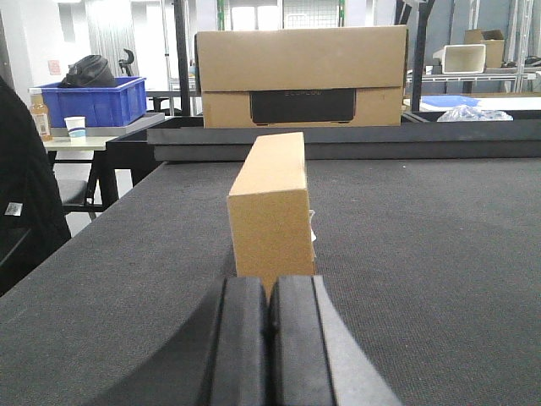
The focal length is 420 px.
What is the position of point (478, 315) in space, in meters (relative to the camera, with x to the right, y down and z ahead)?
(0.200, 0.120, 0.390)

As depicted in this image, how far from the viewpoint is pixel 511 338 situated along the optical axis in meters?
0.356

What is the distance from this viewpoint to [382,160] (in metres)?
0.951

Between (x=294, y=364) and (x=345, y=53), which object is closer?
(x=294, y=364)

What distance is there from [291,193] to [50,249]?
3.125ft

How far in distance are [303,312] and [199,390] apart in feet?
0.101

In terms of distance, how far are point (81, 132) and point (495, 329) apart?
1.458 meters

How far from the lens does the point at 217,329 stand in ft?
0.285

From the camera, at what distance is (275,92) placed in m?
0.955

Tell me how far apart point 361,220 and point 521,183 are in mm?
357

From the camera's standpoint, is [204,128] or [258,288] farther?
[204,128]

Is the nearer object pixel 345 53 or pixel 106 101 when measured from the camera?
pixel 345 53

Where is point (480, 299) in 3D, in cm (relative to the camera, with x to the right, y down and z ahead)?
(21.4, 11.2, 41.5)

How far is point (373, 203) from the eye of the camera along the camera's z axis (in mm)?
687

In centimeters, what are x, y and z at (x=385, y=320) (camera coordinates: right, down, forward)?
(11.2, 12.4, 38.5)

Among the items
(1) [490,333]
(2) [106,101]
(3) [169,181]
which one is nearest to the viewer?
(1) [490,333]

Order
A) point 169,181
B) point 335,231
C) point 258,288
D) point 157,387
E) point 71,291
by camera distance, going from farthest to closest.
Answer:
point 169,181 → point 335,231 → point 71,291 → point 258,288 → point 157,387

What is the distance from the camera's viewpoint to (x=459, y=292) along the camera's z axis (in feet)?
1.399

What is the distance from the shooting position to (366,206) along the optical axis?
0.671 metres

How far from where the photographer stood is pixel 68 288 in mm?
469

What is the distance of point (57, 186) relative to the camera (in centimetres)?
111.4

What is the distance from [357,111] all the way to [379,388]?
93.8cm

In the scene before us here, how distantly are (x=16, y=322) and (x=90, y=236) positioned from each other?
8.19 inches
